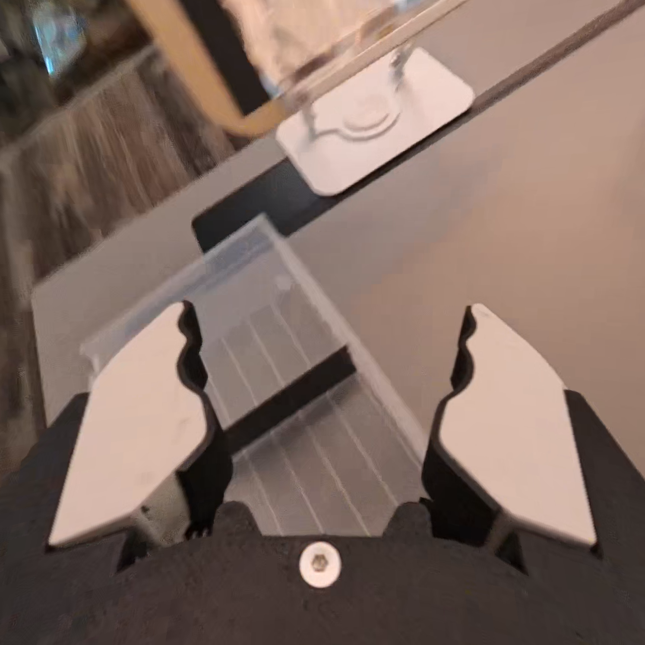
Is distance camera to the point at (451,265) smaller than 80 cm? yes
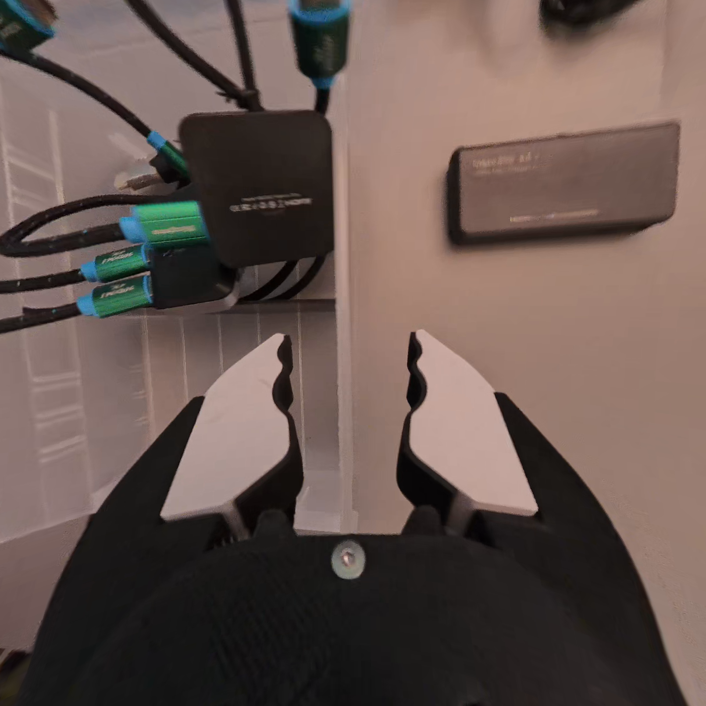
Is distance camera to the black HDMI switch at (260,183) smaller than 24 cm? yes
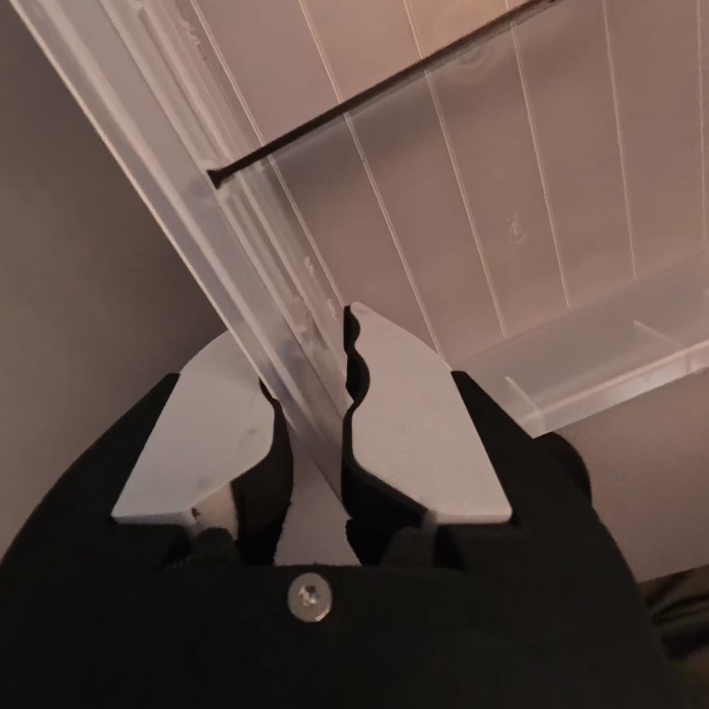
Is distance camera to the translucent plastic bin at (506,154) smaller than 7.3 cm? no
